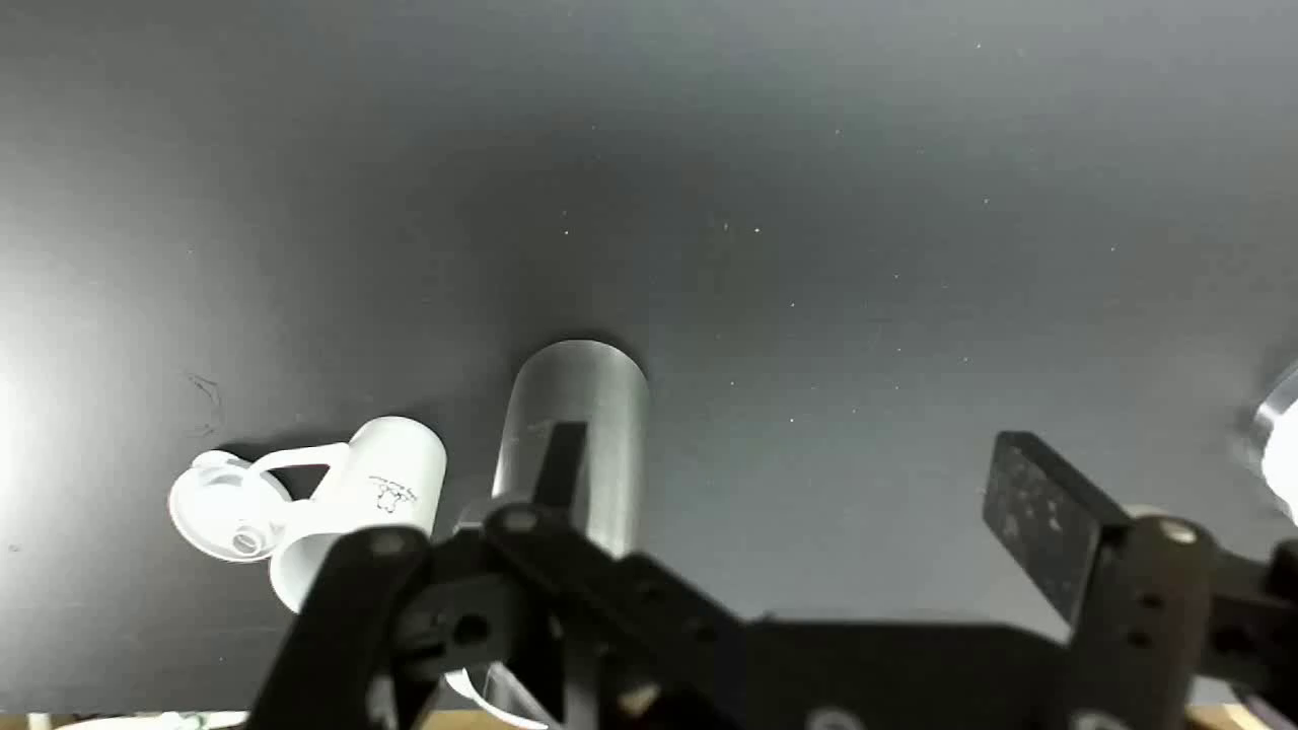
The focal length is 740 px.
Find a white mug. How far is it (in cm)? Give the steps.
Location: (380, 485)
Opposite edges: (283, 533), (442, 480)
Size in the image = √((442 − 283)² + (533 − 480)²) = 168 px
Physical size ≈ 11.2 cm
Depth = focal length × physical size ÷ size in the image = 740 × 11.2 ÷ 168 = 49.3 cm
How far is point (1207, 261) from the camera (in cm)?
49.7
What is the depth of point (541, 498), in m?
0.128
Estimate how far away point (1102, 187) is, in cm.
46.8
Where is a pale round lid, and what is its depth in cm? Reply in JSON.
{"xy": [227, 508], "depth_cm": 55.8}
